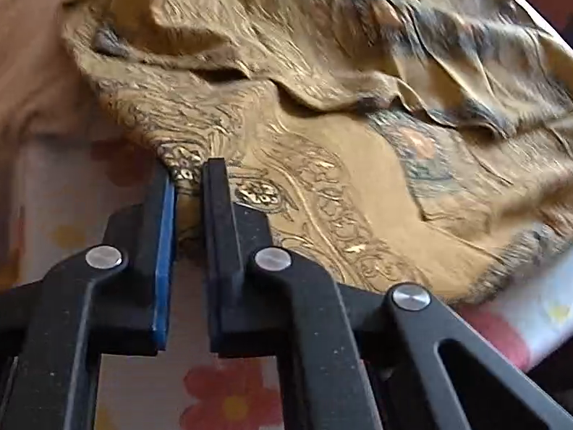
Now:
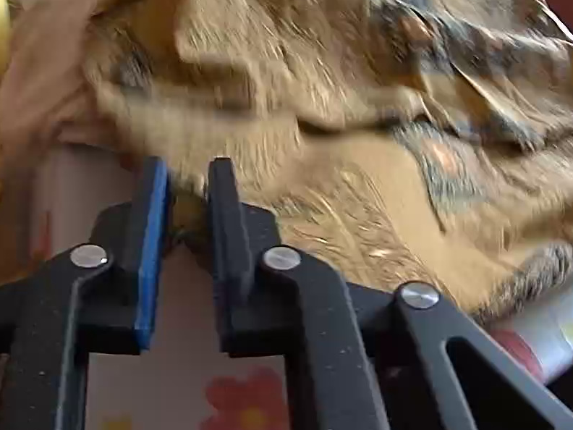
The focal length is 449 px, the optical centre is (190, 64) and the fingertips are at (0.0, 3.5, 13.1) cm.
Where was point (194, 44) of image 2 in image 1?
[169, 16]
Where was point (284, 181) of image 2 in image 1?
[262, 165]
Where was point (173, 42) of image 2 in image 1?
[148, 12]
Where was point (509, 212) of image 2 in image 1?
[486, 198]
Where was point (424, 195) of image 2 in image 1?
[400, 181]
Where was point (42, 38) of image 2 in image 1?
[13, 33]
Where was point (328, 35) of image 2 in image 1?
[297, 20]
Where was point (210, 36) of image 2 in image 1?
[184, 10]
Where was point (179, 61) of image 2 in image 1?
[155, 31]
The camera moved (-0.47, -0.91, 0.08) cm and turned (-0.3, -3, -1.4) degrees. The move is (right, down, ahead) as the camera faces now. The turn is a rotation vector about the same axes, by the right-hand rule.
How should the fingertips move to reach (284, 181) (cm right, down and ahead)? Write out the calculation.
Match in image 1: (262, 165)
Lens distortion: too large to triangulate
Depth by eye ~ 24.0 cm
Right of the camera ~ 5.3 cm
Down from the camera ~ 6.5 cm
Offset = (right, down, depth) - fingertips = (5.3, 6.5, 24.0) - (0.0, 3.5, 13.1) = (5.3, 3.0, 10.9) cm
Between the fingers? no
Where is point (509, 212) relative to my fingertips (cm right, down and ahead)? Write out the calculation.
Match in image 1: (486, 198)
Lens distortion: too large to triangulate
Depth by eye ~ 24.5 cm
Right of the camera ~ 22.6 cm
Down from the camera ~ 10.5 cm
Offset = (right, down, depth) - fingertips = (22.6, 10.5, 24.5) - (0.0, 3.5, 13.1) = (22.6, 7.0, 11.4) cm
Between the fingers? no
